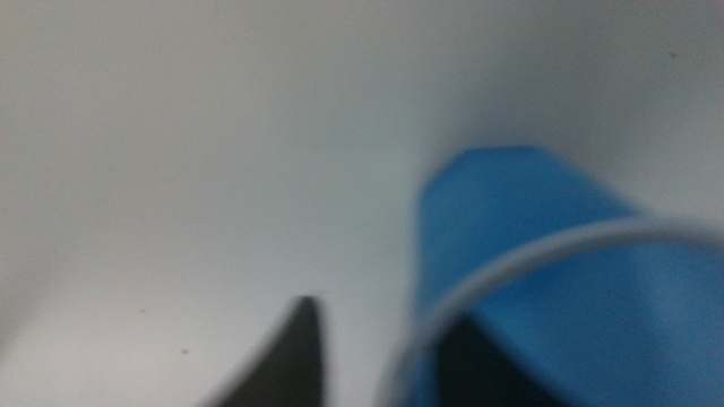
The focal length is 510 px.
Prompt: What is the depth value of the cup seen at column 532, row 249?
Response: ~16.6 cm.

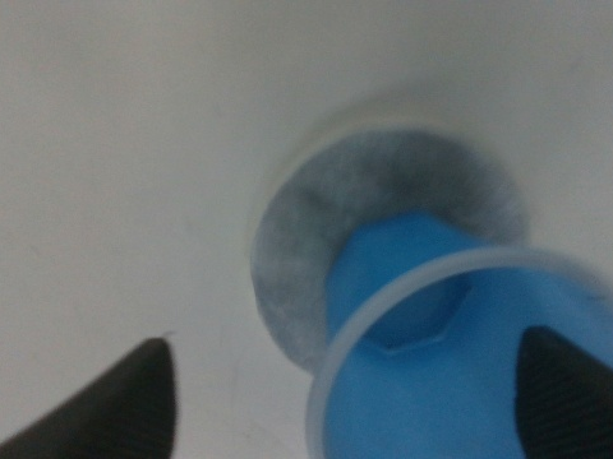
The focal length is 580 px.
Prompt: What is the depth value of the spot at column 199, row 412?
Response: ~20.3 cm.

